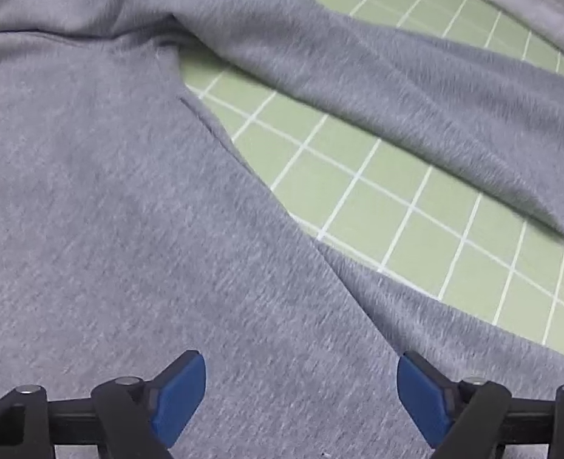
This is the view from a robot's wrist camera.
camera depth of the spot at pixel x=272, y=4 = 0.278 m
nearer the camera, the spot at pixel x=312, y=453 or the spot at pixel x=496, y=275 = the spot at pixel x=312, y=453
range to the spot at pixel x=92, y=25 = 0.286 m
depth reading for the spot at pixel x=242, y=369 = 0.214 m
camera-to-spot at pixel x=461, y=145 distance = 0.287 m
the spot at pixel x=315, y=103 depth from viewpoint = 0.295 m
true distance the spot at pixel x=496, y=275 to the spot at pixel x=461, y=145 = 0.091 m
